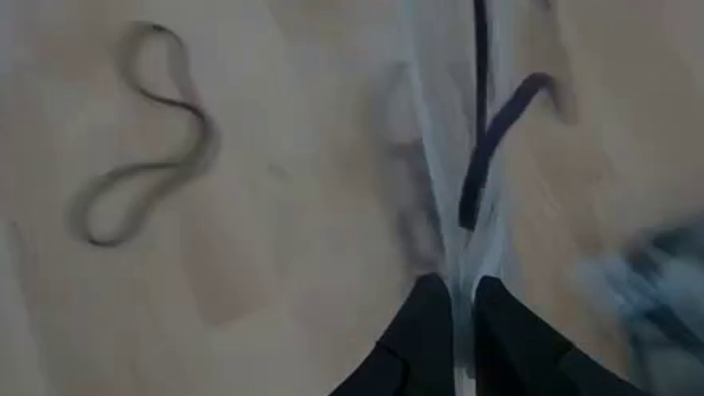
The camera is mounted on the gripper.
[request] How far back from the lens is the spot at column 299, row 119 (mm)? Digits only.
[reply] 260
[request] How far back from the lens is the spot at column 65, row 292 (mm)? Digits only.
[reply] 273
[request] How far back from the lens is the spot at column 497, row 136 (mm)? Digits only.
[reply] 240
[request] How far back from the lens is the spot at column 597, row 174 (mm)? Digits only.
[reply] 224
